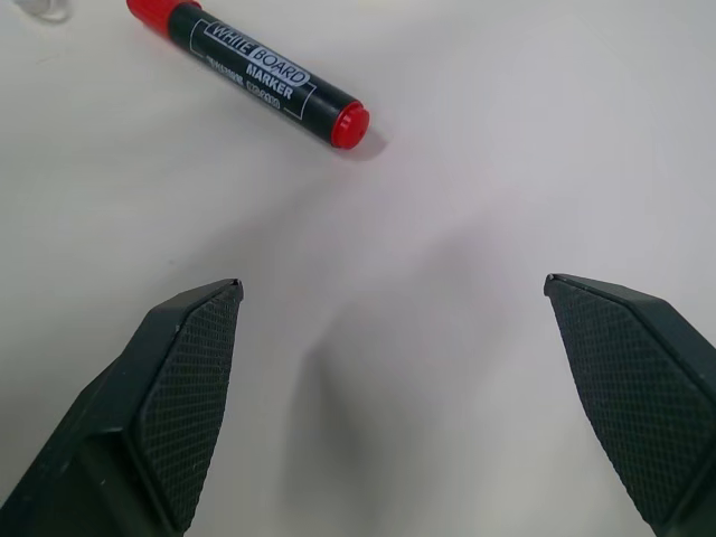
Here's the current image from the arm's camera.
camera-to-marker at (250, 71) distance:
154 millimeters
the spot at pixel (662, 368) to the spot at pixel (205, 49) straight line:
165 millimeters
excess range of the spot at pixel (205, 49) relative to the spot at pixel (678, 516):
97 millimeters
